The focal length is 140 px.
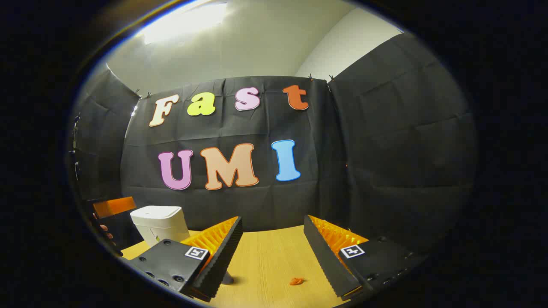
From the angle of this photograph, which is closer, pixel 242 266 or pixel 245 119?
pixel 242 266

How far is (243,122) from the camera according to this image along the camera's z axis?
2.901ft

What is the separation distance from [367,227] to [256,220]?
77.5 centimetres

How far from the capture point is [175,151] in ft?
2.72

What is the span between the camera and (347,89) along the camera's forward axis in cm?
76.9

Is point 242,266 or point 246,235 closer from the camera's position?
point 242,266

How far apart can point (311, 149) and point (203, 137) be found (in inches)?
28.55

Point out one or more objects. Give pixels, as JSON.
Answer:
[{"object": "small orange scrap", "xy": [296, 281]}]

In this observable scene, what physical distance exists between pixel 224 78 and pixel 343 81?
3.146 ft

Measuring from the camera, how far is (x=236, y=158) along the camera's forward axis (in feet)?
2.82

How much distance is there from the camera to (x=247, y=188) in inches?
33.52

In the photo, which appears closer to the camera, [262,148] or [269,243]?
[269,243]

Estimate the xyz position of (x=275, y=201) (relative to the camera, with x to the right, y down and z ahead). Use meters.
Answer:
(0.047, 0.240, 0.857)

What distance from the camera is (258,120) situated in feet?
2.91

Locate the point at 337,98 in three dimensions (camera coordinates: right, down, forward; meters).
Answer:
(0.554, -0.628, 0.905)

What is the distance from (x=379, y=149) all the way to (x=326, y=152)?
37.4cm

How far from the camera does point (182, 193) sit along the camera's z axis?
81.9cm

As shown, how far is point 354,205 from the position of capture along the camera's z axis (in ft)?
2.82
